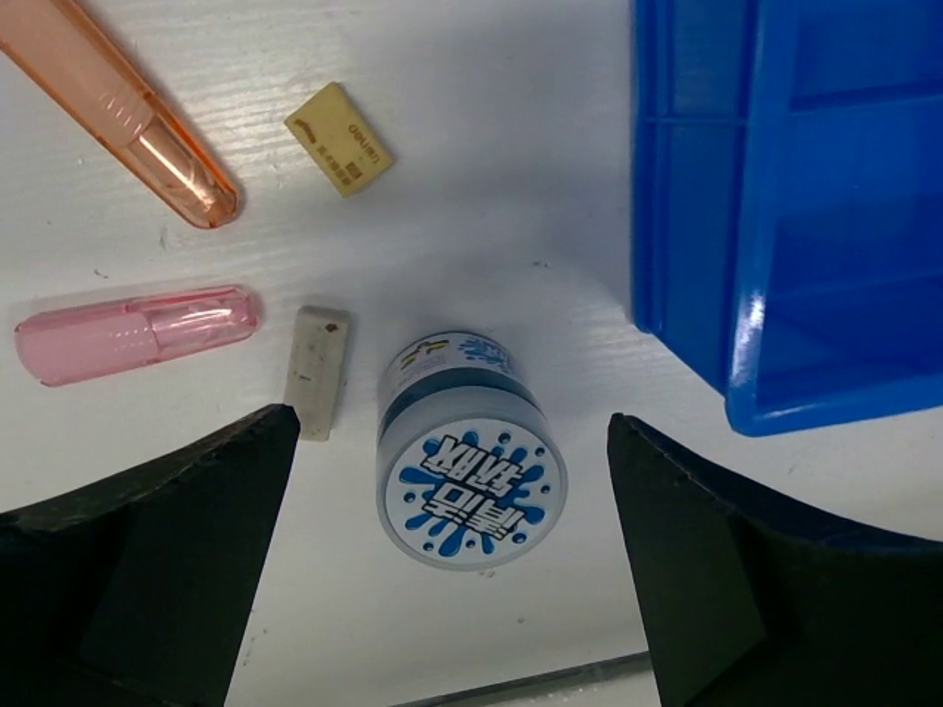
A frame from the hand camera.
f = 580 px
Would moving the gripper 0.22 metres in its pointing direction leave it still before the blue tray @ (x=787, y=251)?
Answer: no
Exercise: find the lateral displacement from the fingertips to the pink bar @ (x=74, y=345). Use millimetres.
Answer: left by 139
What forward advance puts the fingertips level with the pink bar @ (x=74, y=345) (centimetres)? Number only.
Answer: 5.3
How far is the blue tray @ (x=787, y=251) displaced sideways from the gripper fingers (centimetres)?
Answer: right by 14.0
